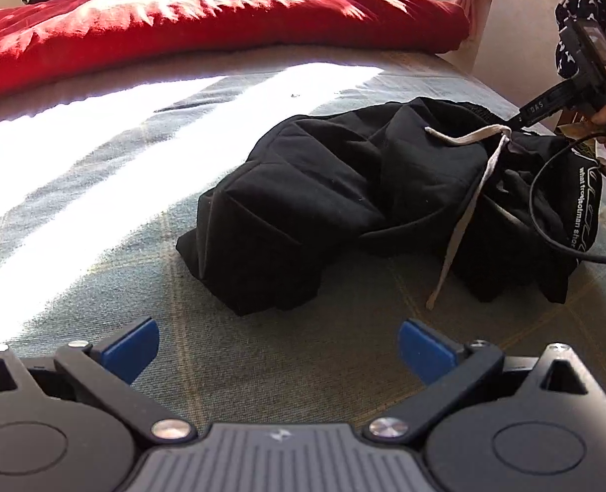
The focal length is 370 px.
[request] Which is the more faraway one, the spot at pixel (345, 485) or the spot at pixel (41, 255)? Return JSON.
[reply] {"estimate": "spot at pixel (41, 255)"}
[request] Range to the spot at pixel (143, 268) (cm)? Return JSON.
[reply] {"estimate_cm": 24.6}
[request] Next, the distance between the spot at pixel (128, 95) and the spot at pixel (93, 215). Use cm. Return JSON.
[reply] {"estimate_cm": 26.4}
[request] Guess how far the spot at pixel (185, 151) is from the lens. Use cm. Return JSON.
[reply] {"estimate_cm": 35.8}
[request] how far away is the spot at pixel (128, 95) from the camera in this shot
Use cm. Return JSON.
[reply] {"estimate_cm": 45.0}
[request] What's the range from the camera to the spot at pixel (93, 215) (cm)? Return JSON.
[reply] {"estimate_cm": 27.6}
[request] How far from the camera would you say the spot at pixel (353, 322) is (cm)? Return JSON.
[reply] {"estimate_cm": 24.0}
